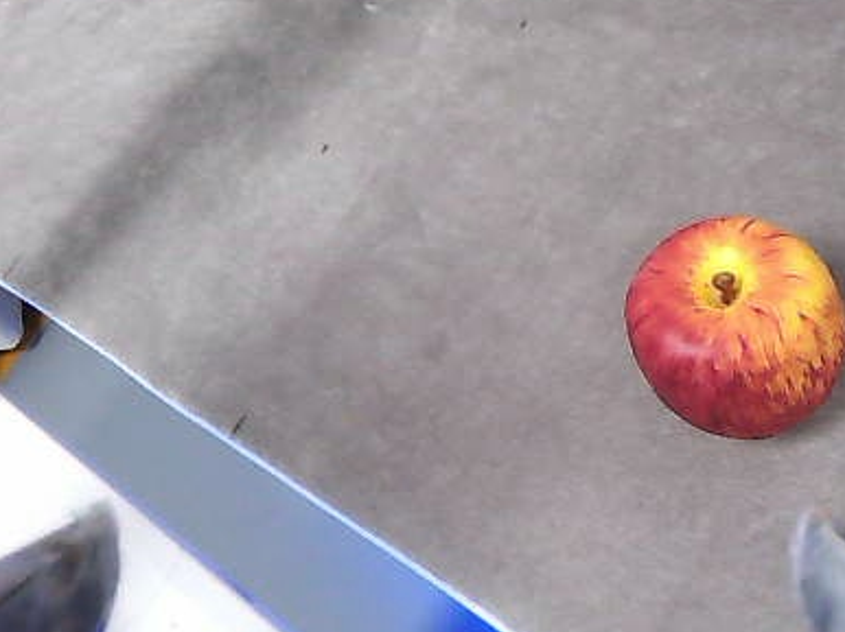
[request] how wide the apple at (x=736, y=322) is?
[reply] The width across the apple at (x=736, y=322) works out to 6.6 centimeters.
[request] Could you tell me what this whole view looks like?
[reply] A red and yellow apple, possibly artificial, rests on a grey surface toward the right. A grey-blue strip with a bright edge cuts diagonally across the lower left, with a white area beyond it. Blurry gripper tips show at the bottom left and bottom right.
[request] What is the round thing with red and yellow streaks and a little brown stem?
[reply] An apple, possibly a fake one
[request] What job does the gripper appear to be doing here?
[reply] Probably getting ready to pick something up
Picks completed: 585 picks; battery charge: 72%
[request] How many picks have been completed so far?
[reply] 585 picks
